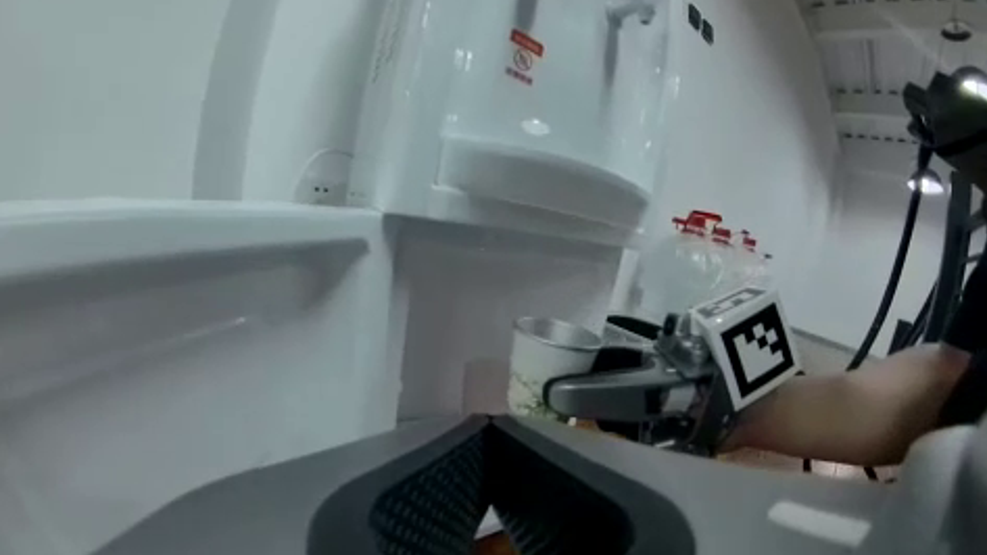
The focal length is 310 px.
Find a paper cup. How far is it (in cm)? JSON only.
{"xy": [547, 347], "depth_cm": 22.5}
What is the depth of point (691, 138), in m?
1.060
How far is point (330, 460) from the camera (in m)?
0.071
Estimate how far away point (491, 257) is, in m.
0.311
